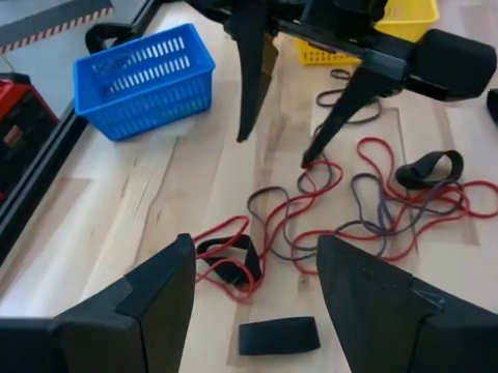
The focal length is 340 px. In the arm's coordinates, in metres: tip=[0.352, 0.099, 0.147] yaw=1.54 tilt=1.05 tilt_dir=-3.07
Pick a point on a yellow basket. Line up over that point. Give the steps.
Yellow basket: at (407, 25)
Where the gripper would land: (282, 354)
Gap right in the picture ≈ 0.160 m
Gap up in the picture ≈ 0.293 m
Picture right, in the arm's axes = (cos(yaw), sin(yaw)) = (cos(1.54), sin(1.54)) = (0.031, 1.000)
Picture up, in the arm's axes = (-sin(yaw), cos(yaw)) = (-1.000, 0.031)
Move = gap right * picture right + gap up * picture up = 0.160 * (0.031, 1.000) + 0.293 * (-1.000, 0.031) = (-0.288, 0.169) m
Goal = tip + move = (0.352, 0.099) + (-0.288, 0.169) = (0.064, 0.268) m
Length of the move = sqrt((-0.288)^2 + 0.169^2) = 0.334 m
Lined up before the move (within 0.02 m)? 0.334 >= 0.02, so no
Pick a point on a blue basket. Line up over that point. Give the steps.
Blue basket: at (142, 81)
Where the gripper would land: (282, 354)
Gap right in the picture ≈ -0.147 m
Gap up in the picture ≈ 0.333 m
Picture right, in the arm's axes = (cos(yaw), sin(yaw)) = (cos(1.54), sin(1.54)) = (0.031, 1.000)
Picture up, in the arm's axes = (-sin(yaw), cos(yaw)) = (-1.000, 0.031)
Move = gap right * picture right + gap up * picture up = -0.147 * (0.031, 1.000) + 0.333 * (-1.000, 0.031) = (-0.338, -0.137) m
Goal = tip + move = (0.352, 0.099) + (-0.338, -0.137) = (0.014, -0.038) m
Length of the move = sqrt((-0.338)^2 + (-0.137)^2) = 0.365 m
Lined up before the move (within 0.02 m)? 0.365 >= 0.02, so no
